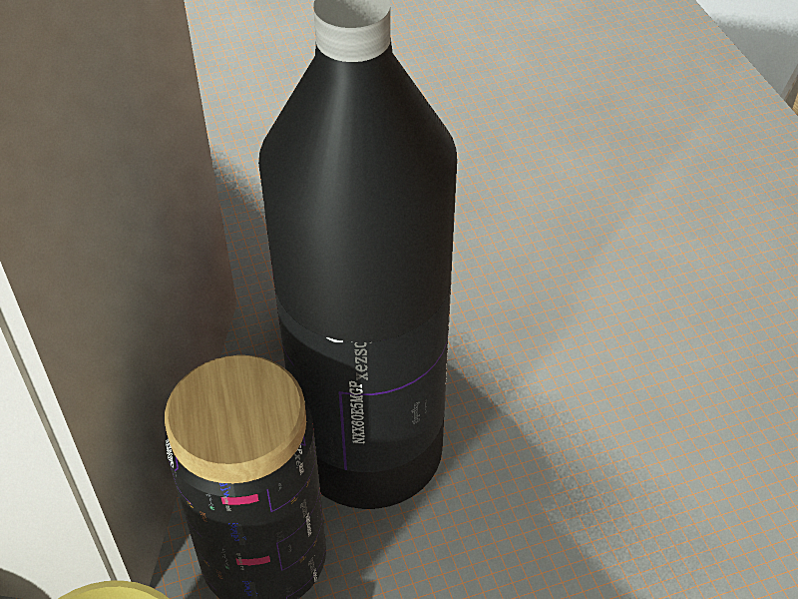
* **estimated depth of the bottle seen at (363, 257):** 0.475 m
* **the jar seen at (247, 477) camera depth:** 0.495 m
* **distance camera to pixel (298, 374):** 0.565 m
* **camera depth of pixel (695, 154):** 0.834 m
* **the bottle seen at (363, 257) / the jar seen at (247, 477) distance:** 0.113 m
